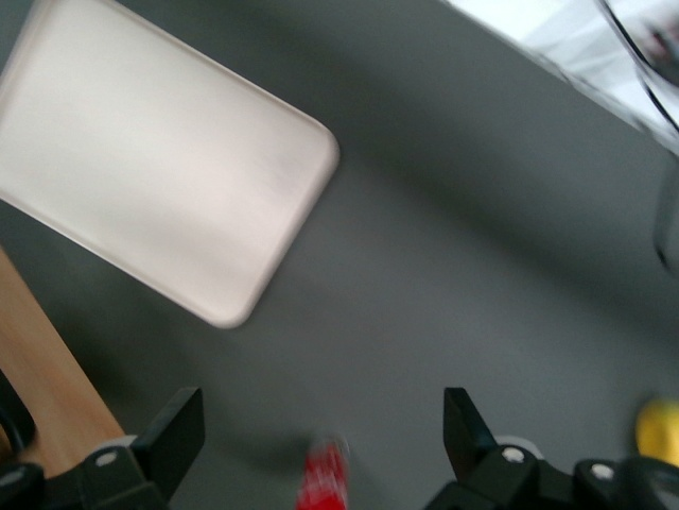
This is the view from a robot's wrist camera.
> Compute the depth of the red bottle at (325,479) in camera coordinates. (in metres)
0.418
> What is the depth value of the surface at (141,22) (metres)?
0.481
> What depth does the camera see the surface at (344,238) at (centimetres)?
49.3
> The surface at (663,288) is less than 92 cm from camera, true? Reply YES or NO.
YES
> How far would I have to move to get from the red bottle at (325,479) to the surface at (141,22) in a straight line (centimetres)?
55.7
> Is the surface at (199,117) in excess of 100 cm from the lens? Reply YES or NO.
NO
